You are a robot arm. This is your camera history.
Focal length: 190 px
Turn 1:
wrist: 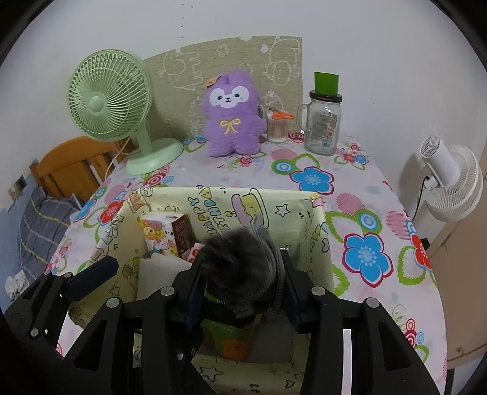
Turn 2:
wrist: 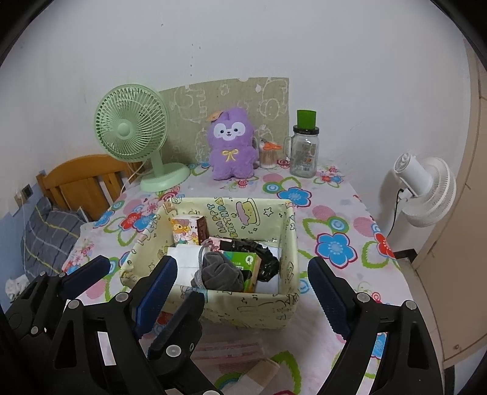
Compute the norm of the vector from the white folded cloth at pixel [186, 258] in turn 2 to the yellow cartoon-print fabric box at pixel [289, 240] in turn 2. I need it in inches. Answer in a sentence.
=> The white folded cloth at pixel [186, 258] in turn 2 and the yellow cartoon-print fabric box at pixel [289, 240] in turn 2 are 5.5 inches apart.
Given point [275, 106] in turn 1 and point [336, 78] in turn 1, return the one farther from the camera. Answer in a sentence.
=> Of point [275, 106] in turn 1 and point [336, 78] in turn 1, the one with the larger depth is point [275, 106] in turn 1.
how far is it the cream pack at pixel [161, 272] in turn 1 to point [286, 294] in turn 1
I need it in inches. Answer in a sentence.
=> From the cream pack at pixel [161, 272] in turn 1 to point [286, 294] in turn 1 it is 5.4 inches.
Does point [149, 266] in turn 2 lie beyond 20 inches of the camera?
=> no
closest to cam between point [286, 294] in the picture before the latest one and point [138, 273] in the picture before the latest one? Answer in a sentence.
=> Of point [286, 294] in the picture before the latest one and point [138, 273] in the picture before the latest one, the shallower in depth is point [286, 294] in the picture before the latest one.
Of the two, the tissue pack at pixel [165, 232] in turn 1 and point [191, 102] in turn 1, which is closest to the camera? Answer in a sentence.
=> Measured from the camera, the closer of the tissue pack at pixel [165, 232] in turn 1 and point [191, 102] in turn 1 is the tissue pack at pixel [165, 232] in turn 1.
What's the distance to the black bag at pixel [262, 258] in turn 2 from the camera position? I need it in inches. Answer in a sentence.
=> Along the camera's viewing axis, the black bag at pixel [262, 258] in turn 2 is 10.1 inches out.
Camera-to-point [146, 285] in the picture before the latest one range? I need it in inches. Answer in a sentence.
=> By my estimate, point [146, 285] in the picture before the latest one is 6.6 inches from the camera.
